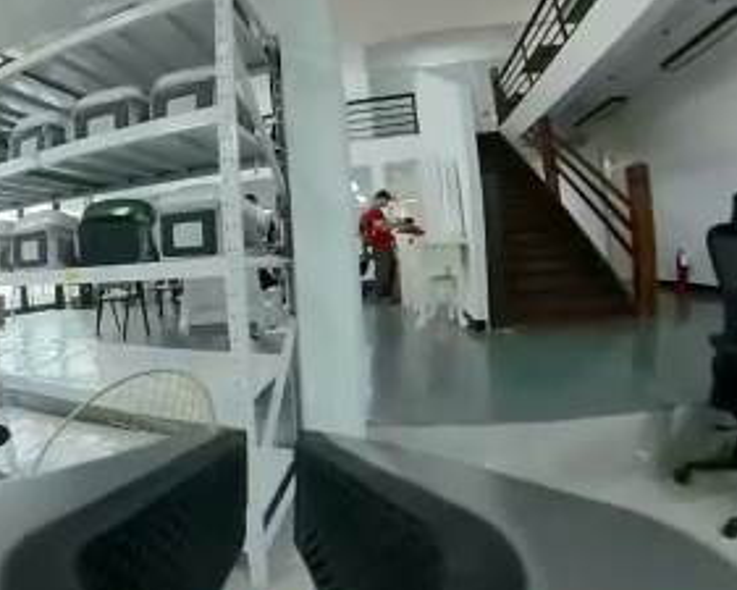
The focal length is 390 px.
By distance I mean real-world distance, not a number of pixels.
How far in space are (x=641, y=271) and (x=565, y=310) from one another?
0.73 metres

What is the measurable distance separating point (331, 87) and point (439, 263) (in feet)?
8.25

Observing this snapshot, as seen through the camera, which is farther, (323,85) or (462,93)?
(462,93)

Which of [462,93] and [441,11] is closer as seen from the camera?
[462,93]

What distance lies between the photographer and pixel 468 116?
3.17 meters

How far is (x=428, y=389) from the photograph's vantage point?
2.06 meters

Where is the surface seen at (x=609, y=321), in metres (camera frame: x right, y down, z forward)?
(1.975, 0.245, 3.139)

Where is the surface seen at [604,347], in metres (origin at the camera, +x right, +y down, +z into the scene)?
(1.530, 0.358, 2.493)

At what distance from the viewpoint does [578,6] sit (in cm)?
355.3

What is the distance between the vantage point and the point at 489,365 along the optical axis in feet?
7.88

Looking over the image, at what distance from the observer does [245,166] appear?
1.53 metres

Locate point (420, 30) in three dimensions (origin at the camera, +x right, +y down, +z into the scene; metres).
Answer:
(1.156, -4.812, 6.433)

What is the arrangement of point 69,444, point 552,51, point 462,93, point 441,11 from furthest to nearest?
1. point 441,11
2. point 552,51
3. point 462,93
4. point 69,444

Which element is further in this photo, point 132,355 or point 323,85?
point 132,355

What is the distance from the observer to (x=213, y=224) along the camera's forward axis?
111.6 cm

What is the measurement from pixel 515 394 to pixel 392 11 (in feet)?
24.02

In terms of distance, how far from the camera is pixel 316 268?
1.43 meters

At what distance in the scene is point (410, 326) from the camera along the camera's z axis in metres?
3.62

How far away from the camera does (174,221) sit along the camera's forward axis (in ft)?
3.75

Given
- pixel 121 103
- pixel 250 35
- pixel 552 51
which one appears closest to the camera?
pixel 121 103

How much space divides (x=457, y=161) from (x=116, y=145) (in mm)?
3087

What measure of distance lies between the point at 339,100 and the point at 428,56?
680.3 centimetres

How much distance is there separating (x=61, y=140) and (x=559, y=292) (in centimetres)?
386.2
